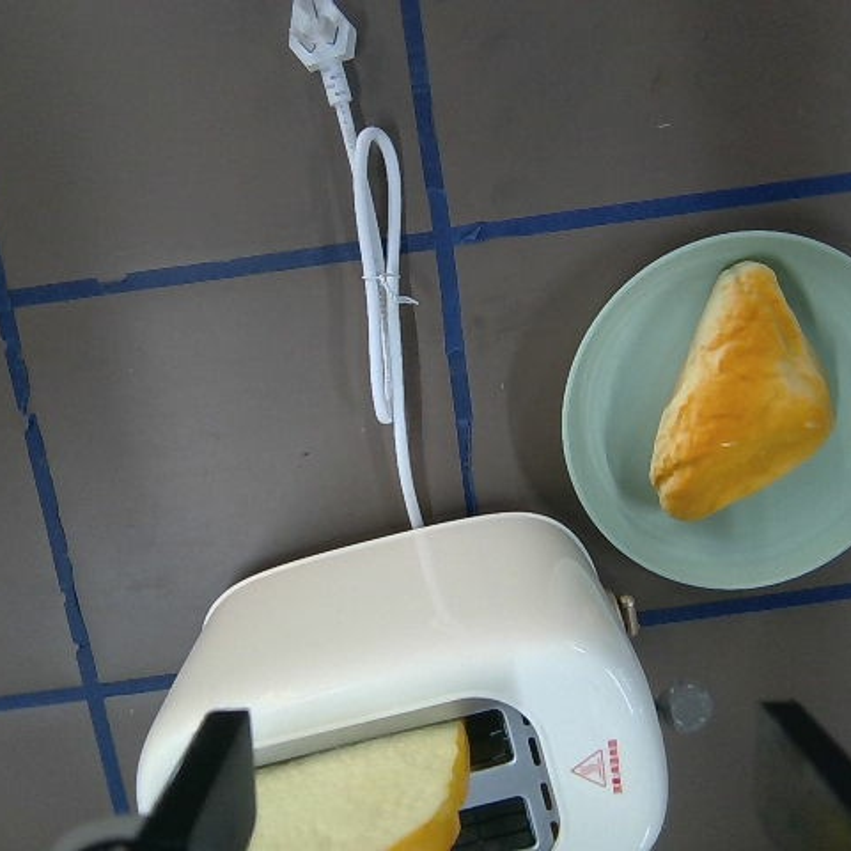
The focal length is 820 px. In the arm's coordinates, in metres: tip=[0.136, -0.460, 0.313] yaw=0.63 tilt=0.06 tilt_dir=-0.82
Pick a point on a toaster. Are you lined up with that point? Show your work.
Toaster: pixel (481, 621)
Spot straight below the gripper: (455, 445)
Gap right in the image ≈ 0.007 m
Gap up in the image ≈ -0.053 m
Image right, in the arm's axes = (cos(yaw), sin(yaw)) = (cos(0.63), sin(0.63)) = (0.808, 0.589)
Image up, in the arm's axes = (-sin(yaw), cos(yaw)) = (-0.589, 0.808)
Move = gap right * image right + gap up * image up = 0.007 * (0.808, 0.589) + (-0.053) * (-0.589, 0.808) = (0.037, -0.039) m
Goal = tip + move = (0.136, -0.460) + (0.037, -0.039) = (0.173, -0.499) m
Length of the move = sqrt(0.037^2 + (-0.039)^2) = 0.054 m
Lined up (within 0.02 m)? 0.054 >= 0.02, so no
